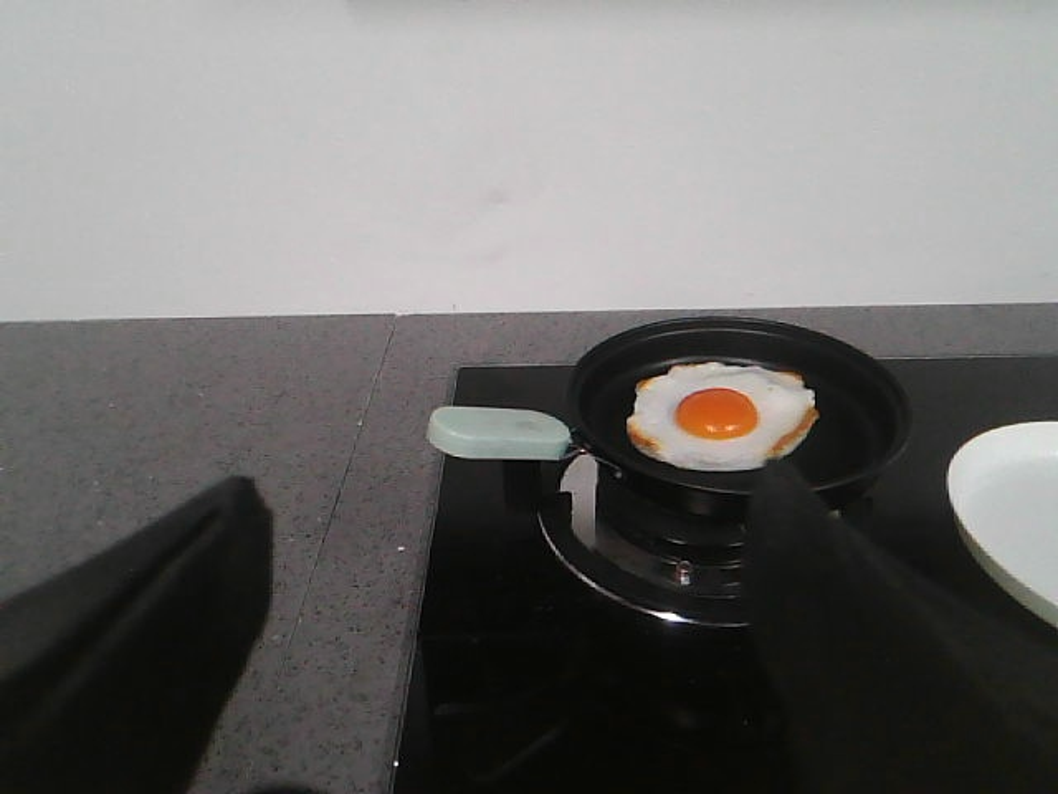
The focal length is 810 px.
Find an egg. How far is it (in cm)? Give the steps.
Position in the image: (703, 417)
Edge pixels: (629, 416), (817, 416)
Span in the image = 817 - 629 = 188 px
True span ≈ 9.4 cm
Distance = focal length * true span / span in the image = 810 * 9.4 / 188 = 40.5 cm
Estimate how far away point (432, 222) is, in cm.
66.3
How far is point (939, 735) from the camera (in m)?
0.075
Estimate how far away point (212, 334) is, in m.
0.675
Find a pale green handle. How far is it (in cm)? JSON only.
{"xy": [486, 434], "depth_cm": 27.4}
